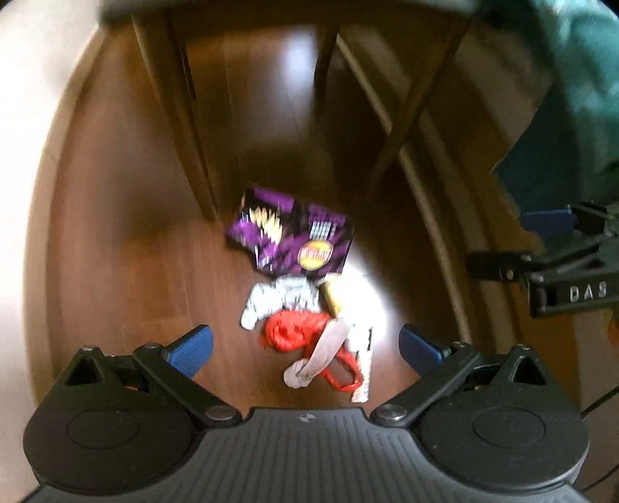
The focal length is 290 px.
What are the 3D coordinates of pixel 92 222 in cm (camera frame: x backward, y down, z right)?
(-48.1, -7.3, -44.8)

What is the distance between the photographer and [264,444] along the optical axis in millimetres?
47

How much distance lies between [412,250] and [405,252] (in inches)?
0.63

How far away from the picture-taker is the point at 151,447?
1.62 inches

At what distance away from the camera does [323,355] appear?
409 millimetres

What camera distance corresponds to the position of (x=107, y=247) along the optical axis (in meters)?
0.47

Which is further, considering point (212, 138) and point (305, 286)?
point (212, 138)

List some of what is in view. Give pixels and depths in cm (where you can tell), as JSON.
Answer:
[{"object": "pale wrapper strip", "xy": [323, 358], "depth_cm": 40.8}, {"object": "teal fabric", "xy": [573, 97]}, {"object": "pale wall", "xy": [35, 116]}, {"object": "red net", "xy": [298, 329]}, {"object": "purple snack bag", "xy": [288, 232], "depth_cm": 47.9}]

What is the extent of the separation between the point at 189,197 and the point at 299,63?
0.49 meters

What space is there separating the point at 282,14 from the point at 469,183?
17.18 inches

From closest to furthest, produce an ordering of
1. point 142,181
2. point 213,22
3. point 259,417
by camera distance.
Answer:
point 259,417 → point 213,22 → point 142,181

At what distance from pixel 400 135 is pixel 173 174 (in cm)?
44.6

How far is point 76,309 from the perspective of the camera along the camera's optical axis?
0.43m

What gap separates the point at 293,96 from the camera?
0.63 m

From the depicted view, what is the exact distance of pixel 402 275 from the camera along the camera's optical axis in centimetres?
52.4

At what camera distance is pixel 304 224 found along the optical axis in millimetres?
483

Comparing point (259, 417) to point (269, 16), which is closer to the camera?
point (259, 417)

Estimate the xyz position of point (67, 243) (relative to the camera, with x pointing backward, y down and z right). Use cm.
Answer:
(-46.1, -3.0, -51.1)
